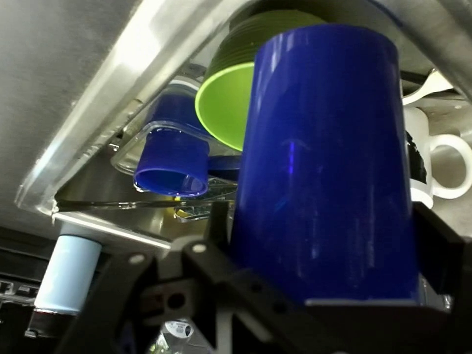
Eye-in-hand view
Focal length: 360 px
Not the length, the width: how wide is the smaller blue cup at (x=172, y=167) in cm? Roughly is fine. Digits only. 6
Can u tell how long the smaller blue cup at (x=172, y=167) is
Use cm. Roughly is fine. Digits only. 12
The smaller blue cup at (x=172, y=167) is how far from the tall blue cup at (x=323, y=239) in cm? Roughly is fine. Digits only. 26
